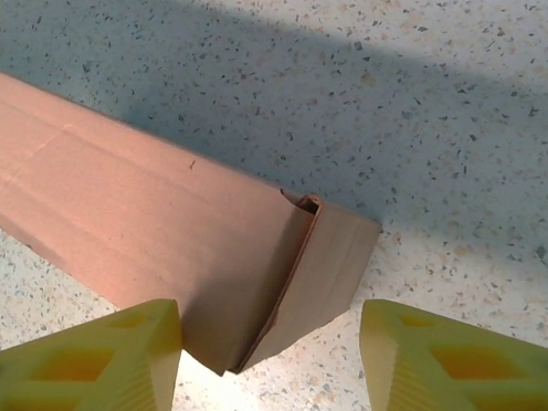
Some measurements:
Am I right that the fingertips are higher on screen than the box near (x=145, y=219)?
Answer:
No.
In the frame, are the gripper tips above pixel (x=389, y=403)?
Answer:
Yes.
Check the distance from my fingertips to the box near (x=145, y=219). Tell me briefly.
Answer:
The box sits 38 mm from the gripper's fingertips.
